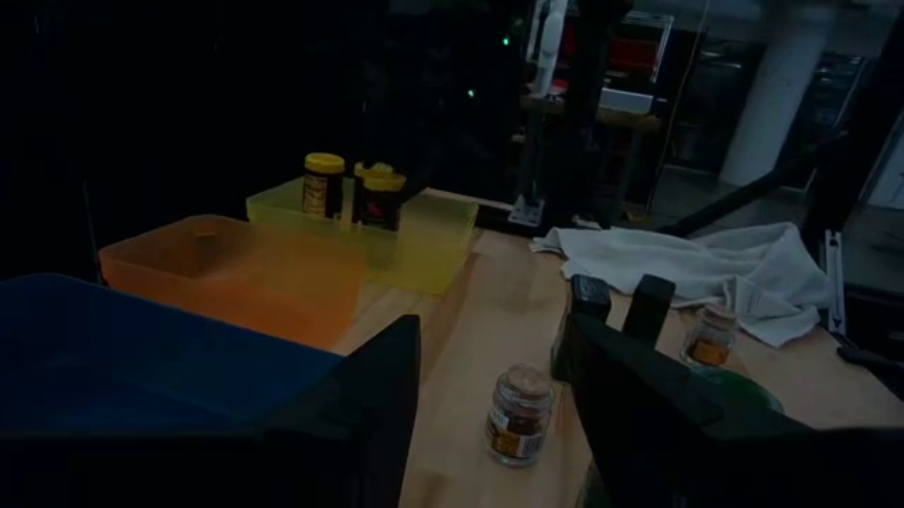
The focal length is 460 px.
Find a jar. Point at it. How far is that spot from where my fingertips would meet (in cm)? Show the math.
Where the fingertips would meet: pixel (497, 338), depth ≈ 11.0 cm
Jar: pixel (523, 395), depth ≈ 30.1 cm
Forward = object depth − fingertip depth = 30.1 − 11.0 = 19.1 cm
Right of the fingertips ≈ 3.5 cm
Down from the fingertips ≈ 7.2 cm
Total distance = √(forward² + right² + down²) = √(19.1² + 3.5² + 7.2²) = 20.7 cm
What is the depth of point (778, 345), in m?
0.53
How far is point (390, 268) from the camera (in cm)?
52.6
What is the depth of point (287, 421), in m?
0.06
